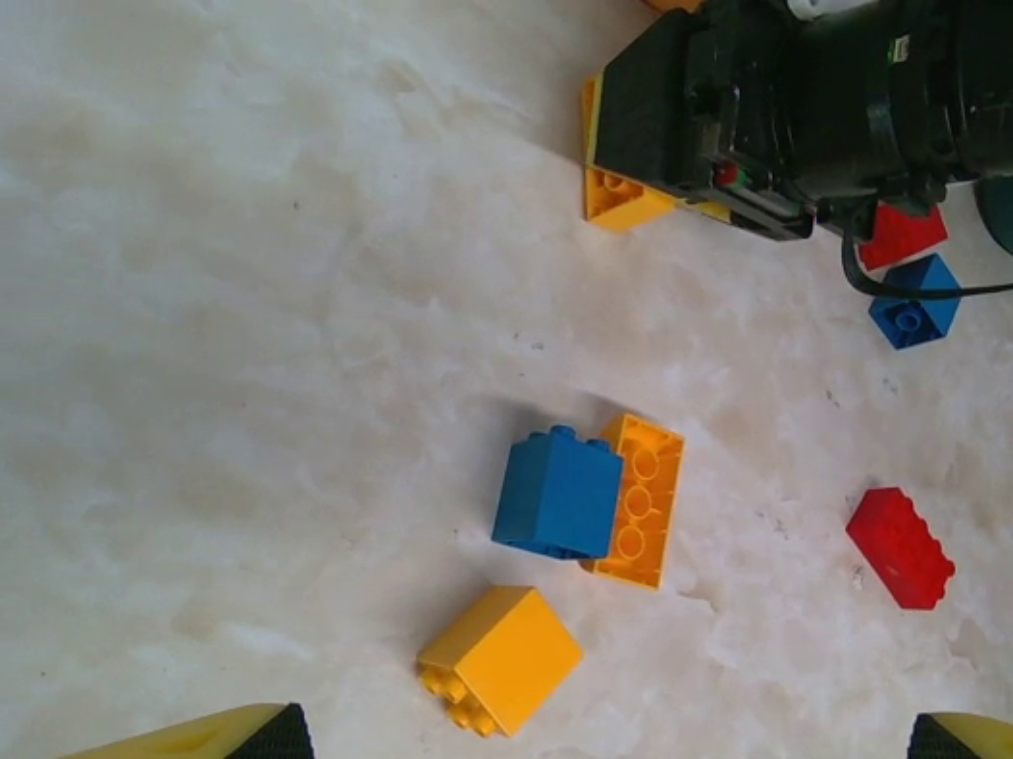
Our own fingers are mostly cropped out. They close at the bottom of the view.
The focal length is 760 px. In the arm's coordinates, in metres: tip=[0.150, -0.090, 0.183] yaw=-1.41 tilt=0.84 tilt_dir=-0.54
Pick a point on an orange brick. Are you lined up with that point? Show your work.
Orange brick: pixel (640, 497)
Where the gripper would land, going straight down: (277, 646)
Error right in the picture ≈ 0.126 m
Error up in the picture ≈ 0.053 m
Picture right, in the arm's axes = (cos(yaw), sin(yaw)) = (cos(-1.41), sin(-1.41)) = (0.160, -0.987)
Picture up, in the arm's axes = (-sin(yaw), cos(yaw)) = (0.987, 0.160)
Move = error right × picture right + error up × picture up = 0.126 × (0.160, -0.987) + 0.053 × (0.987, 0.160) = (0.072, -0.116) m
Target = tip + move = (0.150, -0.090) + (0.072, -0.116) = (0.222, -0.206) m
Distance to move = √(0.072² + (-0.116)²) = 0.137 m
Lined up (within 0.02 m)? 0.137 ≥ 0.02, so no
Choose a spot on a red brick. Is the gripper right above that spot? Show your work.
Red brick: pixel (900, 548)
Where the gripper would land, going straight down: (277, 646)
Error right in the picture ≈ 0.298 m
Error up in the picture ≈ 0.039 m
Picture right, in the arm's axes = (cos(yaw), sin(yaw)) = (cos(-1.41), sin(-1.41)) = (0.160, -0.987)
Picture up, in the arm's axes = (-sin(yaw), cos(yaw)) = (0.987, 0.160)
Move = error right × picture right + error up × picture up = 0.298 × (0.160, -0.987) + 0.039 × (0.987, 0.160) = (0.086, -0.288) m
Target = tip + move = (0.150, -0.090) + (0.086, -0.288) = (0.236, -0.378) m
Distance to move = √(0.086² + (-0.288)²) = 0.301 m
Lined up (within 0.02 m)? 0.301 ≥ 0.02, so no
